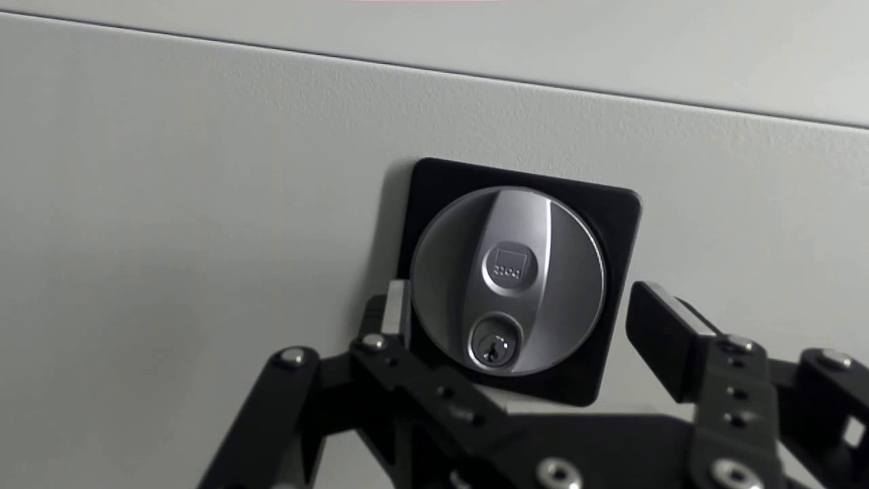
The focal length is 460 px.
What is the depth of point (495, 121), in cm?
17.8
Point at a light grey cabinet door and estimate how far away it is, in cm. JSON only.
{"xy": [204, 204], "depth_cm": 20.1}
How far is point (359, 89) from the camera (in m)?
0.185
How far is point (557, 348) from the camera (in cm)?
17.8
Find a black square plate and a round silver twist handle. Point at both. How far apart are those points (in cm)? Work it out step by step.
Black square plate: at (614, 204), depth ~ 17.2 cm
Round silver twist handle: at (508, 279), depth ~ 17.1 cm
Difference across the image ~ 4.8 cm
Depth difference = 17.2 - 17.1 = 0.1 cm
Distance = sqrt(difference across the image**2 + depth difference**2) = sqrt(4.8**2 + 0.1**2) = 4.8 cm
